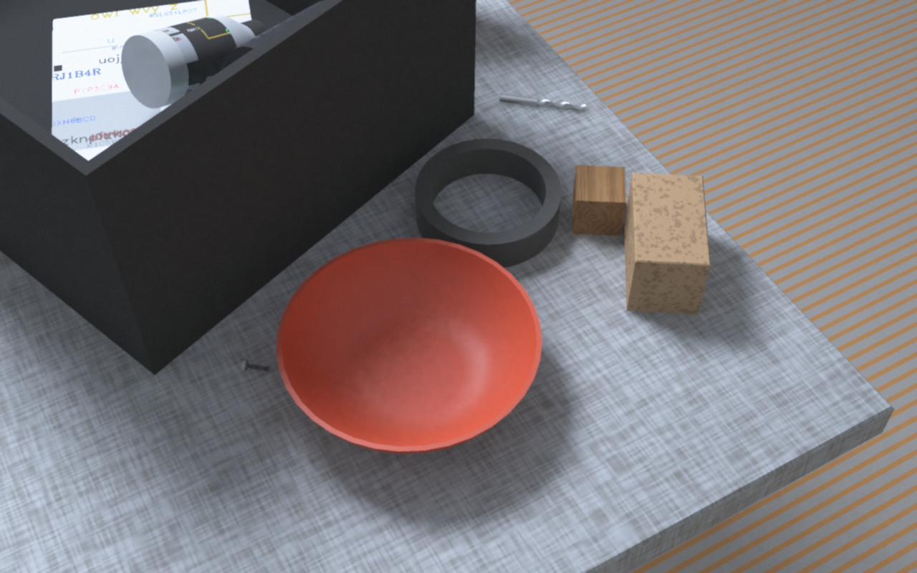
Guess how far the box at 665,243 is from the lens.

About 0.711 m from the camera.

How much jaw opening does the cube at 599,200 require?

It's about 0.034 m across.

